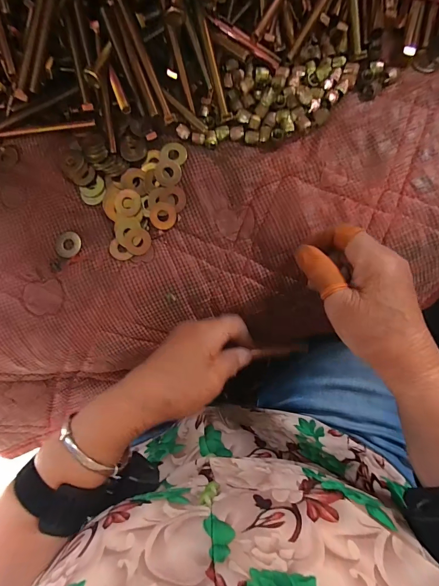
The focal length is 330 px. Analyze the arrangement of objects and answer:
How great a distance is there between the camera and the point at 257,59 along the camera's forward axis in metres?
0.316

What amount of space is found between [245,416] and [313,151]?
27.4 cm

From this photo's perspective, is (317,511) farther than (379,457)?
No

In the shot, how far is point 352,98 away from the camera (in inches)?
12.31

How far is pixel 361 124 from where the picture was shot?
31.0cm

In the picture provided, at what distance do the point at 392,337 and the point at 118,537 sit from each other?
0.216 meters

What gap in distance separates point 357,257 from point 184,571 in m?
0.221

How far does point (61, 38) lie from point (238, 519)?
1.297ft

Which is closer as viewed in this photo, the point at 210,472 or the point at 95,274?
the point at 210,472

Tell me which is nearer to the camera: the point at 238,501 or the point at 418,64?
the point at 238,501

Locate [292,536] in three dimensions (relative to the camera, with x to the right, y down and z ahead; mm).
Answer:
(43, 147, 198)

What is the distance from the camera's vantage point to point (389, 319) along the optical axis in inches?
8.69

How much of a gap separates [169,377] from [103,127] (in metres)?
0.245

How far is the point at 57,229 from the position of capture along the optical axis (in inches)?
11.84

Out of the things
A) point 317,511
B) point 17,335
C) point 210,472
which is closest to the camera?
point 317,511

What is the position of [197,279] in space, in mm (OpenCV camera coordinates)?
(-21, -12, 304)

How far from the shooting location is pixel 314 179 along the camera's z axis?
306 millimetres

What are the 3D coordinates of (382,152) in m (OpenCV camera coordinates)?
(0.146, -0.126, 0.306)

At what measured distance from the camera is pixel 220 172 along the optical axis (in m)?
0.306

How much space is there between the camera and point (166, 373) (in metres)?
0.246

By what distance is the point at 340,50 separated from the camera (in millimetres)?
319

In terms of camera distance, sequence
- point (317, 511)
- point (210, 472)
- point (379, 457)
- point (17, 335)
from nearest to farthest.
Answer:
point (317, 511)
point (210, 472)
point (17, 335)
point (379, 457)

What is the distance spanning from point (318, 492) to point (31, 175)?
14.23 inches
